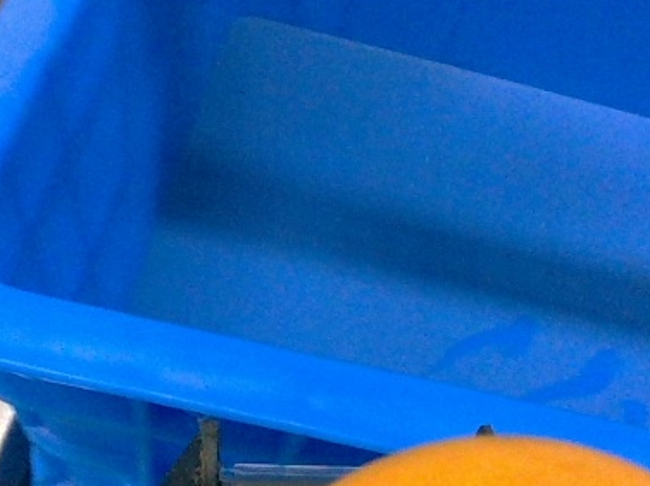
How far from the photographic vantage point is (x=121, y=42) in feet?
0.653

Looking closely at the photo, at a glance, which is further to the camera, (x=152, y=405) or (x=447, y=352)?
(x=447, y=352)

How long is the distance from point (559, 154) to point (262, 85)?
17.4cm

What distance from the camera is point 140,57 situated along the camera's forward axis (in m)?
0.221

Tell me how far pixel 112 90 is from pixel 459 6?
262 millimetres

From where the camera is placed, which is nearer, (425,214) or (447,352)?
(447,352)

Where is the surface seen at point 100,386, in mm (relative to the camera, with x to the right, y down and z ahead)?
(-39, 25, 117)

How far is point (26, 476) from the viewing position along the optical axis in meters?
0.237

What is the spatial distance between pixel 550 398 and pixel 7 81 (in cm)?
26.5

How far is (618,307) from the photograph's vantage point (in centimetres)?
36.0

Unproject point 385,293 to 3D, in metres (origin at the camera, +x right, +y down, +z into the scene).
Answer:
(0.028, 0.025, 0.332)

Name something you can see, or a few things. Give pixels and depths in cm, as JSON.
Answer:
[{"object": "blue box", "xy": [287, 388], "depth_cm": 12.2}]

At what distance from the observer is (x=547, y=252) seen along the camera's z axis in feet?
1.216

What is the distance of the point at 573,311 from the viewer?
0.353m

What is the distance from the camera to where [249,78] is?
0.387m

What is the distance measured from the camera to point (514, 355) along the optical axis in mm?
328

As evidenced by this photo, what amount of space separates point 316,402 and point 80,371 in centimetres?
4.2

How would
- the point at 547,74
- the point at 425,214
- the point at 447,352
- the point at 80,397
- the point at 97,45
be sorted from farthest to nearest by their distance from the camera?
the point at 547,74 > the point at 425,214 > the point at 447,352 > the point at 97,45 > the point at 80,397
